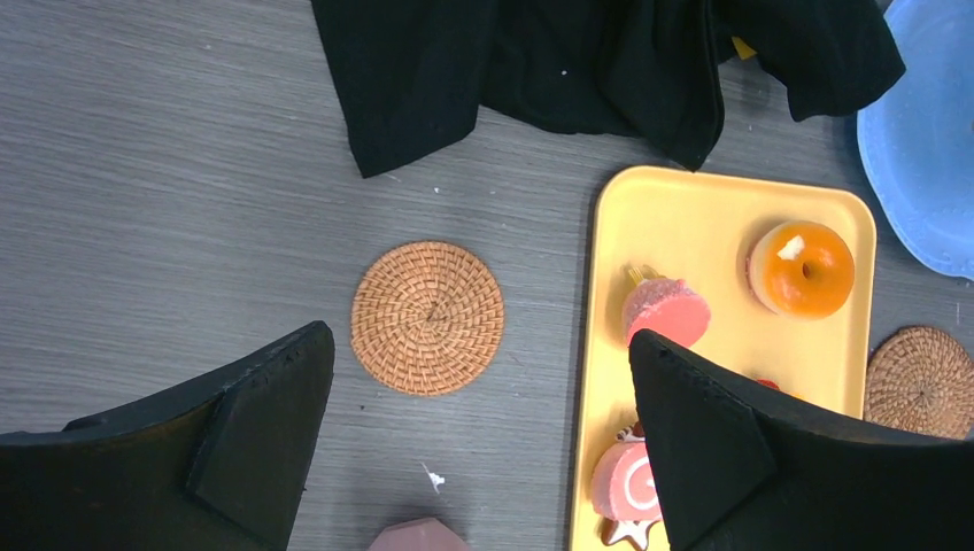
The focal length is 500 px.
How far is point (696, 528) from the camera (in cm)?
10.1
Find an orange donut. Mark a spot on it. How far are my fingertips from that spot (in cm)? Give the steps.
Where the fingertips would meet: at (478, 338), depth ≈ 14.9 cm
Orange donut: at (799, 263), depth ≈ 33.0 cm
Ahead = object depth - fingertip depth = 33.0 - 14.9 = 18.1 cm
Right of the fingertips ≈ 21.3 cm
Down from the fingertips ≈ -2.8 cm
Straight-line distance = sqrt(ahead^2 + right^2 + down^2) = sqrt(18.1^2 + 21.3^2 + (-2.8)^2) = 28.1 cm
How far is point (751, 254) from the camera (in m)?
0.346
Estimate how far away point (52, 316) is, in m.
0.281
